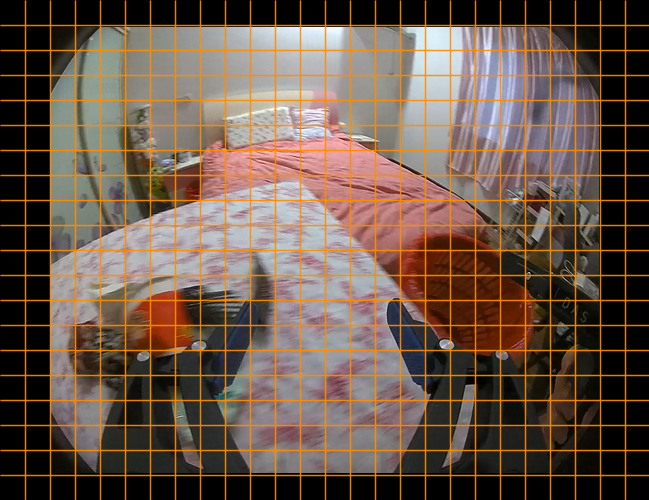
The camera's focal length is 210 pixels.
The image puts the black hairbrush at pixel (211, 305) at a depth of 6.8 inches.
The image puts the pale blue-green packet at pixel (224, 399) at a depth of 5.2 inches.
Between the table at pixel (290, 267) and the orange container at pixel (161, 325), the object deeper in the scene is the table.
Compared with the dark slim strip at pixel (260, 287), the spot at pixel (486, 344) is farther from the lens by 2.5 inches.
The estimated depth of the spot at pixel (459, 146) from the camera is 73.2 inches.
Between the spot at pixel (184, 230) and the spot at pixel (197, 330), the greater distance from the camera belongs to the spot at pixel (184, 230).
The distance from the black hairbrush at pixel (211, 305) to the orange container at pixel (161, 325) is 2.2 inches.
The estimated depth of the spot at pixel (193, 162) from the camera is 59.6 inches.
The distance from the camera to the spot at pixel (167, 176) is 56.9 inches.
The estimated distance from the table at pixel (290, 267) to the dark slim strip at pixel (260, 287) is 1.9 inches.
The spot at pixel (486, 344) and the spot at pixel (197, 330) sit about 19.3 inches from each other.
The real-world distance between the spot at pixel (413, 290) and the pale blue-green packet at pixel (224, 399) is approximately 9.7 inches.
